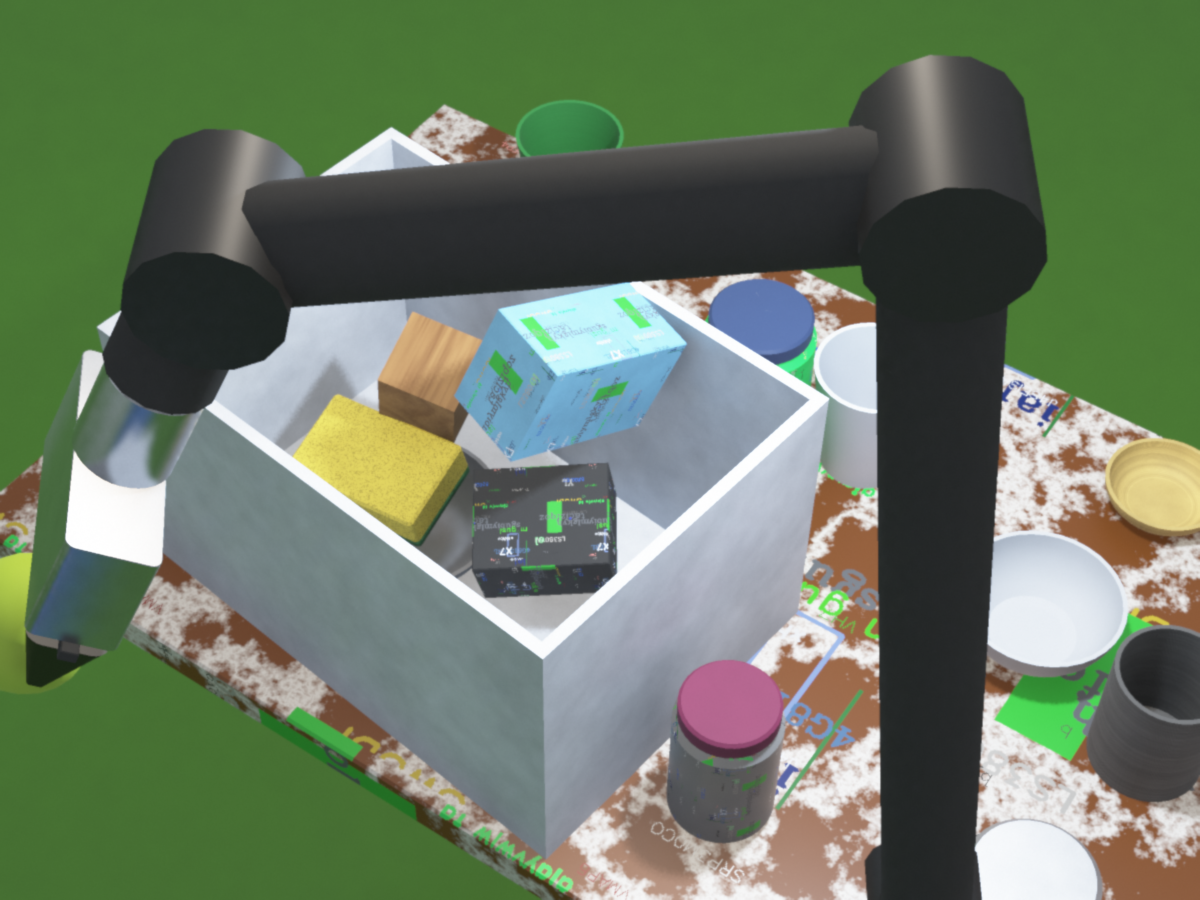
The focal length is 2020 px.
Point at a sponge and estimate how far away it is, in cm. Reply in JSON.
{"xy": [384, 466], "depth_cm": 138.6}
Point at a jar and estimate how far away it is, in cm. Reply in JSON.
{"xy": [725, 751], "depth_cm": 120.4}
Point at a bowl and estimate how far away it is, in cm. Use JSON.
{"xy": [1156, 486], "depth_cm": 148.0}
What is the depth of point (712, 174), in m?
0.73
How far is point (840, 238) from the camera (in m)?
0.72
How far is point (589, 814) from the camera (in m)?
1.30
